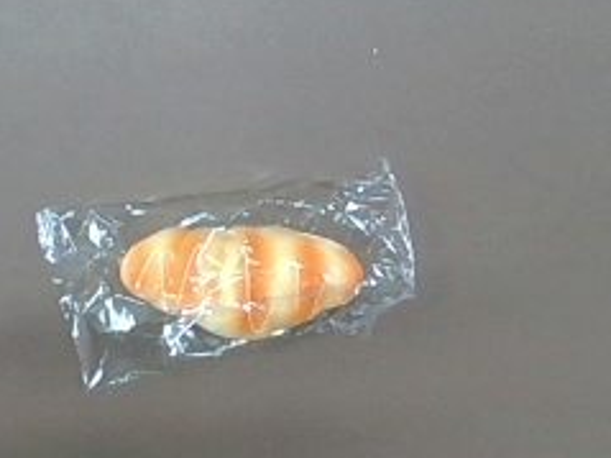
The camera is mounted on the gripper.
true width of the roll at (236, 277): 6.4 centimeters
the roll at (236, 277) estimated length: 13.6 centimeters
